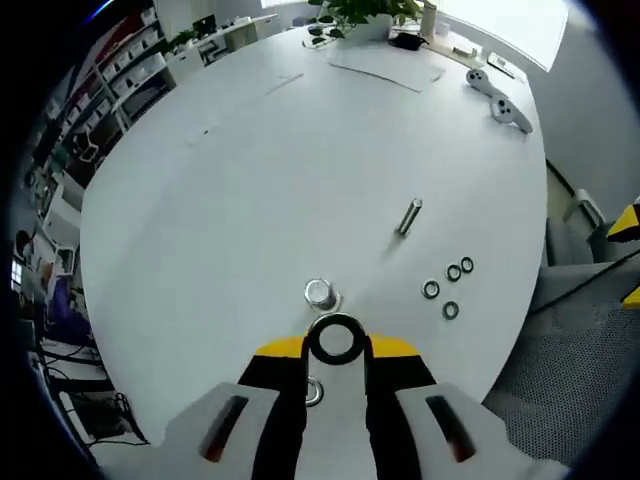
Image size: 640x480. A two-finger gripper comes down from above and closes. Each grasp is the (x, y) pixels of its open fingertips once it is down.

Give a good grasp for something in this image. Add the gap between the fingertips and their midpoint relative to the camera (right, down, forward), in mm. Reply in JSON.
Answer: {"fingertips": [[304, 314], [341, 280]], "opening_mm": 40, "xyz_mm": [-8, 43, 165]}

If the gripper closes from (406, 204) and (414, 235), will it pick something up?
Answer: Yes

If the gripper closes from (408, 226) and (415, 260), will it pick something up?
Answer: No

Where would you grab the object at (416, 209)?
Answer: [[395, 215], [420, 223]]

